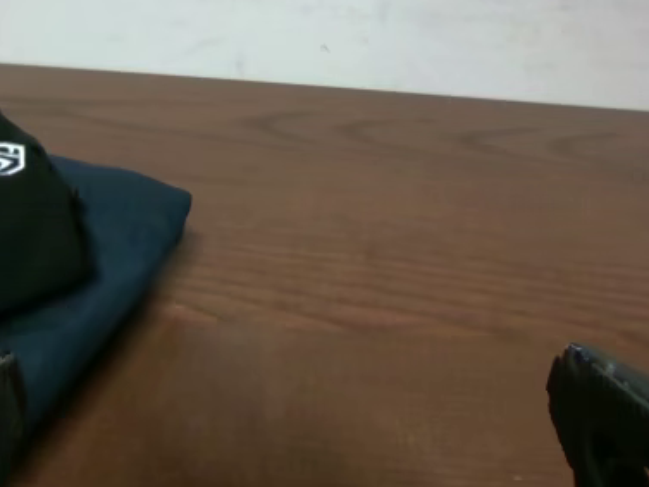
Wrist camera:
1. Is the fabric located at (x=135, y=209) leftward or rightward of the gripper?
Left.
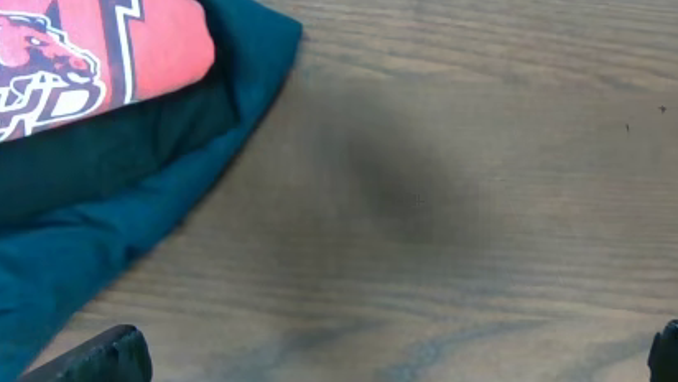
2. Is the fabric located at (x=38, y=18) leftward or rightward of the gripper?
Left.
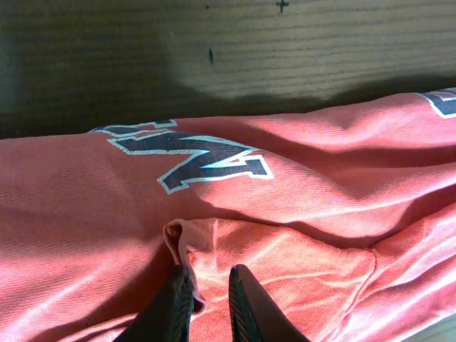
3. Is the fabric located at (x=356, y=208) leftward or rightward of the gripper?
Right.
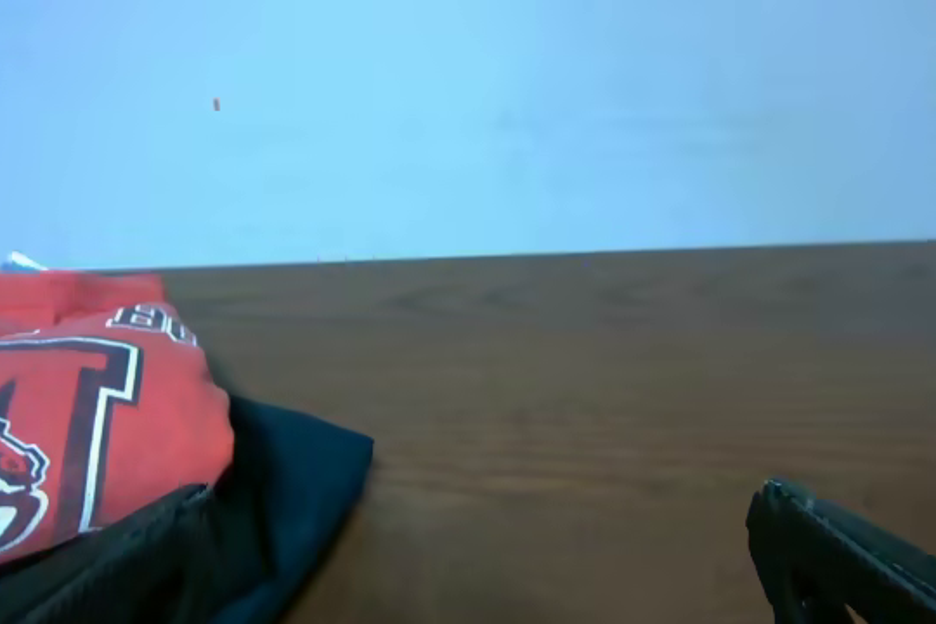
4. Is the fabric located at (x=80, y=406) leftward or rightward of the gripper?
Left.
